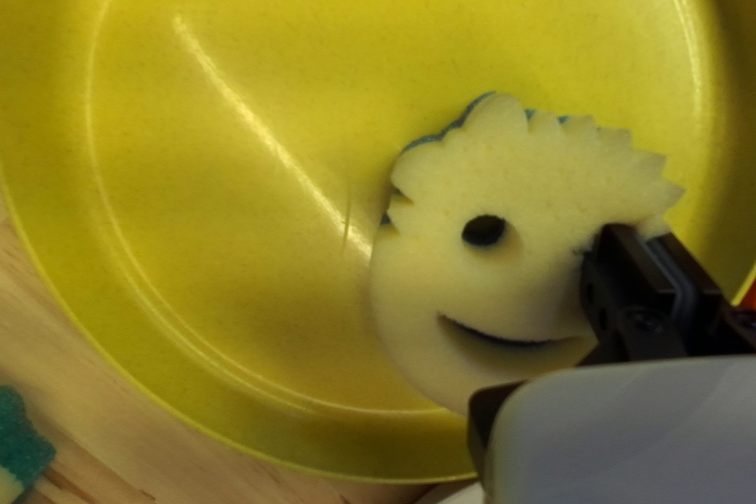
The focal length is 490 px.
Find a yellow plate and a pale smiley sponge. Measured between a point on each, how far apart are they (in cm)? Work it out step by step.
Yellow plate: pixel (205, 121), depth ≈ 17.0 cm
Pale smiley sponge: pixel (513, 184), depth ≈ 14.3 cm
Offset in the image plane ≈ 10.5 cm
Depth offset = 17.0 − 14.3 = 2.7 cm
Distance = √(offset in the image plane² + depth offset²) = √(10.5² + 2.7²) = 10.8 cm
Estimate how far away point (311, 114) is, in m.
0.170
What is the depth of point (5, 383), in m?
0.208
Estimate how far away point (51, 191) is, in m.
0.169
